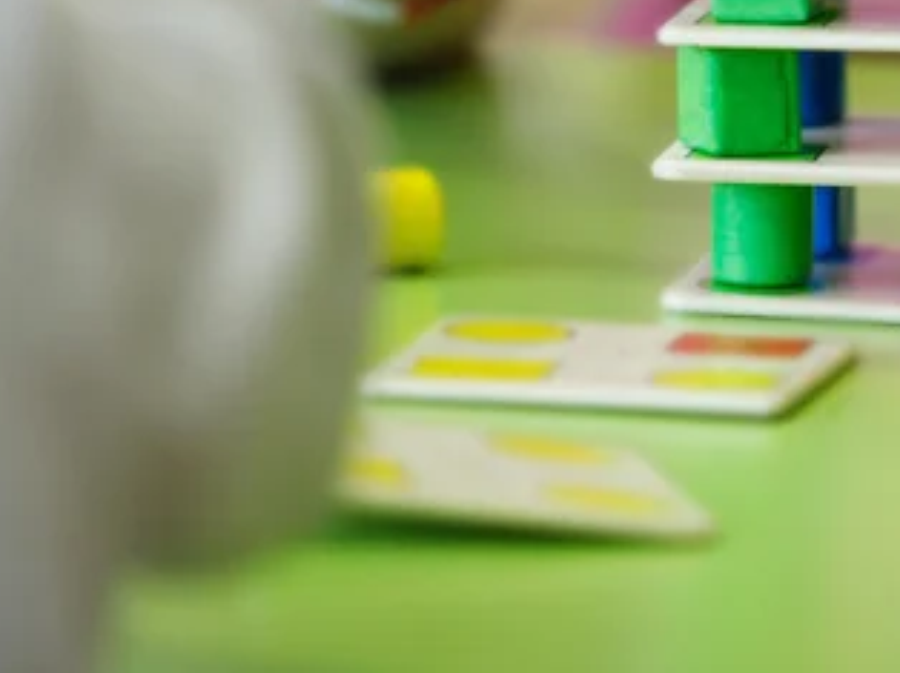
<question>How far apart are the white card with colored shapes seen at column 609, row 368 and the beaded bracelet seen at column 368, row 1 in real space, point to point, in cm? Format: JSON</question>
<answer>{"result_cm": 31}</answer>
<question>Given the beaded bracelet and the wooden toy tower, return the one closer to the camera. Format: JSON</question>
<answer>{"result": "wooden toy tower"}</answer>
<question>From end to end, how long is the white card with colored shapes seen at column 609, row 368, in cm? Format: JSON</question>
<answer>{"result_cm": 9}</answer>
